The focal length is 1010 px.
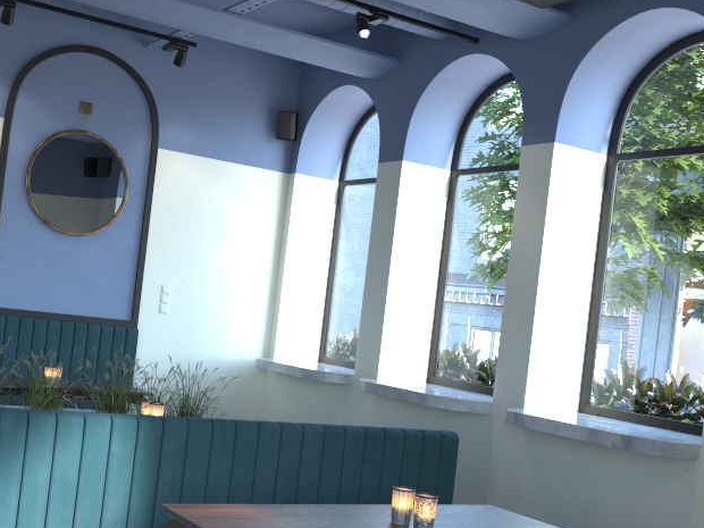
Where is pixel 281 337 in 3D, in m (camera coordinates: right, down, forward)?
(-0.64, 0.67, 9.05)

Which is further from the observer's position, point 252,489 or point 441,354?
point 441,354

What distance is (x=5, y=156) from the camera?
7.74 metres

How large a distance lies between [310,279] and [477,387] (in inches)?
91.7

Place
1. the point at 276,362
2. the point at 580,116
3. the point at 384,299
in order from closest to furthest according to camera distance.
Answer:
the point at 580,116
the point at 384,299
the point at 276,362

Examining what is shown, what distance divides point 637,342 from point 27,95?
4924 millimetres

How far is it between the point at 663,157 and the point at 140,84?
4.27m

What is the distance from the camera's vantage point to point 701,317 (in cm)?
597

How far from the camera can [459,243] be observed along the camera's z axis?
7.85 meters

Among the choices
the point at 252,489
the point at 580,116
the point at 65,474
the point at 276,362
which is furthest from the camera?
the point at 276,362

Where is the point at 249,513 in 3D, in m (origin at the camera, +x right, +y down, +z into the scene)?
(-0.34, 0.83, 3.28)

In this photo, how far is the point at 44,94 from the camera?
7.93 m

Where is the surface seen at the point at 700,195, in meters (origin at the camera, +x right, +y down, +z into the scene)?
(2.04, -0.40, 6.09)

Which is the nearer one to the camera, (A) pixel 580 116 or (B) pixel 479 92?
(A) pixel 580 116

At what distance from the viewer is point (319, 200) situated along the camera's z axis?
9.25m

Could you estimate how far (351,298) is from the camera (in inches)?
354

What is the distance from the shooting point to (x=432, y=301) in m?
7.94

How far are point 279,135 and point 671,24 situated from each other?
384 centimetres

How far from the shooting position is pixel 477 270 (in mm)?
7637

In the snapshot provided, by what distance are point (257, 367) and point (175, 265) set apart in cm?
113

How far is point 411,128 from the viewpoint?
25.5ft

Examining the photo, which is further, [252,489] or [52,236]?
[52,236]

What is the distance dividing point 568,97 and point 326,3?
69.1 inches
